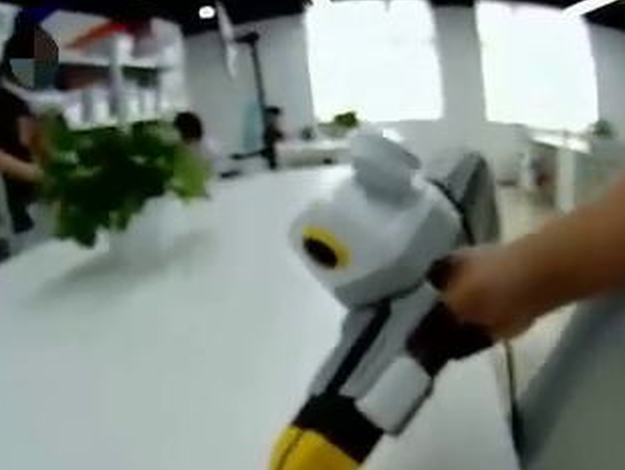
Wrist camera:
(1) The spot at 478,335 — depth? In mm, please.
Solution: ~231 millimeters
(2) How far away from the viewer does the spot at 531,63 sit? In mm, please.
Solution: ~4541 millimeters
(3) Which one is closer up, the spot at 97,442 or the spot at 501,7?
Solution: The spot at 97,442
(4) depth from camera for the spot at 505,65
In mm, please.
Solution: ~4630 millimeters
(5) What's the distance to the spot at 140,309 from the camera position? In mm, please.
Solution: ~601 millimeters
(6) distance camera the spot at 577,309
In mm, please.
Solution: ~303 millimeters
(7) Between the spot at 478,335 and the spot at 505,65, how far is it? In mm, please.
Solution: ~5423 millimeters
